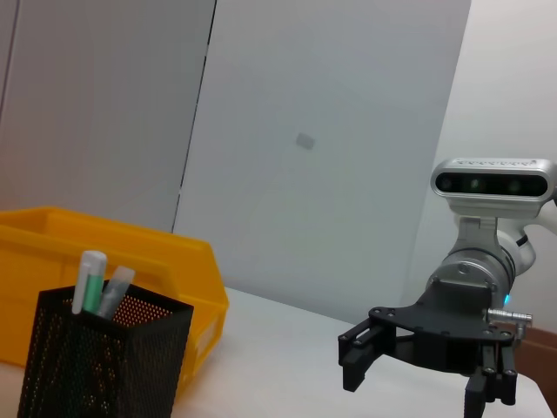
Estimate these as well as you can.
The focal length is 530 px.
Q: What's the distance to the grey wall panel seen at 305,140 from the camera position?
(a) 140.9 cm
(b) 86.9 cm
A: (b) 86.9 cm
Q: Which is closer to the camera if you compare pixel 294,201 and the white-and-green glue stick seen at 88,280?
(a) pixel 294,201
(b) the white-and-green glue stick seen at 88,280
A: (b) the white-and-green glue stick seen at 88,280
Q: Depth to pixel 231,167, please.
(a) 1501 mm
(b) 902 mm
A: (b) 902 mm
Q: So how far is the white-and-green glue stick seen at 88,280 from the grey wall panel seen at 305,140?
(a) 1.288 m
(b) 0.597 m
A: (b) 0.597 m
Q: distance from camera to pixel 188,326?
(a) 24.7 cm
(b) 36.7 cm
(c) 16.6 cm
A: (b) 36.7 cm
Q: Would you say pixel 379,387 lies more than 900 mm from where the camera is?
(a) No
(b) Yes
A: (a) No
